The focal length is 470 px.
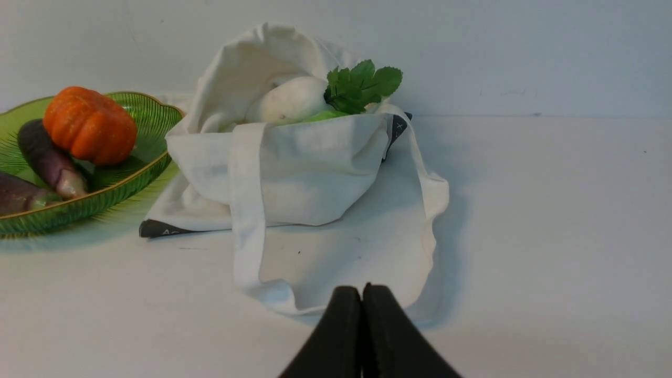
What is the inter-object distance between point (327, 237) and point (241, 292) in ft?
0.285

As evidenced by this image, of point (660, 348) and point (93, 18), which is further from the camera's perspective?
point (93, 18)

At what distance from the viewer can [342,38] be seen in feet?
1.726

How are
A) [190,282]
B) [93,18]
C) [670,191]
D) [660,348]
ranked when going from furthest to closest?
[93,18] > [670,191] > [190,282] > [660,348]

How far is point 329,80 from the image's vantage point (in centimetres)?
43.6

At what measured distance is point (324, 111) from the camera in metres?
0.432

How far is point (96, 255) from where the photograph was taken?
15.04 inches

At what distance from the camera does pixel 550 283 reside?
0.340 meters

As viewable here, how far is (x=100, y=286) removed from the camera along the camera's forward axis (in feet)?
1.160

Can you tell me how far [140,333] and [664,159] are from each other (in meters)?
0.509

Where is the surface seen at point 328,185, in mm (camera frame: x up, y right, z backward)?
(8, -6, -392)

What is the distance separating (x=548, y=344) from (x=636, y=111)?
0.386 m

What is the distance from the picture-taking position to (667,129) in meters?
0.540

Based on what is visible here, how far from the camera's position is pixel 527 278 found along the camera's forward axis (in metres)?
0.345

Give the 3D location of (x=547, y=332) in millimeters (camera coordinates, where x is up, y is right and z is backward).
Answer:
(-88, 135, -305)

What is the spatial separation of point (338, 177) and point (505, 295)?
0.156m

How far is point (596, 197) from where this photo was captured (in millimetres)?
429

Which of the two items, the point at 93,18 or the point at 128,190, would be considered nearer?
the point at 128,190

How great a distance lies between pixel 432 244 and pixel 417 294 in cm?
4.8

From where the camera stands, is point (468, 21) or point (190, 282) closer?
point (190, 282)

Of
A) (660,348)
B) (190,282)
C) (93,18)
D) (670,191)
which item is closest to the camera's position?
(660,348)

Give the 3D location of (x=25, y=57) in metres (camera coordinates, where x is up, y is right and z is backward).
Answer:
(0.164, -0.369, -0.568)

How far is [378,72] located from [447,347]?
25.2 centimetres
